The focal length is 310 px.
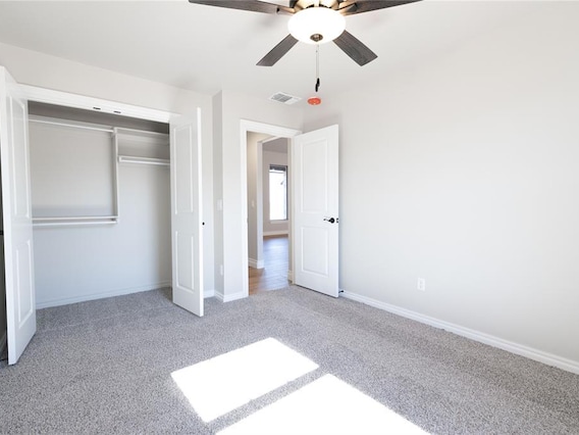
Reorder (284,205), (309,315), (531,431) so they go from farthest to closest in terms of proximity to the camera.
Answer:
(284,205)
(309,315)
(531,431)

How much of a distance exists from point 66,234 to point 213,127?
81.9 inches

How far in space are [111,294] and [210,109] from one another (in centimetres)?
256

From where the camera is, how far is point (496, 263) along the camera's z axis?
236 centimetres

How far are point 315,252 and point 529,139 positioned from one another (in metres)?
2.45

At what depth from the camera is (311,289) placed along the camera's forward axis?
13.1ft

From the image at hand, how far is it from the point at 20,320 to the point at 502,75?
405cm

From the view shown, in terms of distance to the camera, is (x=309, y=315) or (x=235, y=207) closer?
(x=309, y=315)

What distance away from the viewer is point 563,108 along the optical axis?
6.57ft

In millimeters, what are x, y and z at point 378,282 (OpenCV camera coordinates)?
(980, 708, 3312)

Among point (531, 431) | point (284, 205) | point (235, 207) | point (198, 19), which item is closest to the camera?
point (531, 431)

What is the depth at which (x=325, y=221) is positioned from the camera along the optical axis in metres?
3.72

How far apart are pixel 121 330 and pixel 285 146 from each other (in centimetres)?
649

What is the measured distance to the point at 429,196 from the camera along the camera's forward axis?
110 inches

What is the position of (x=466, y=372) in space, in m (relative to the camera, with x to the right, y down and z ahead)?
(1.19, 1.04, 2.01)

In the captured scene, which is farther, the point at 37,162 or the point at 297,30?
the point at 37,162

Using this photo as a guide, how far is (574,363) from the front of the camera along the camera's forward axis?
79.0 inches

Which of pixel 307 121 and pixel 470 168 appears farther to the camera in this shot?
pixel 307 121

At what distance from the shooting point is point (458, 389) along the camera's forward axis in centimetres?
182

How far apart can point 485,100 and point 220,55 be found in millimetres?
2271

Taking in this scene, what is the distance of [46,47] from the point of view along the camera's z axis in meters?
2.66

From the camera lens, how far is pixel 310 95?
146 inches

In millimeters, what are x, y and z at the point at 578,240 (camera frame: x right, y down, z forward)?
(1915, 152, 1967)
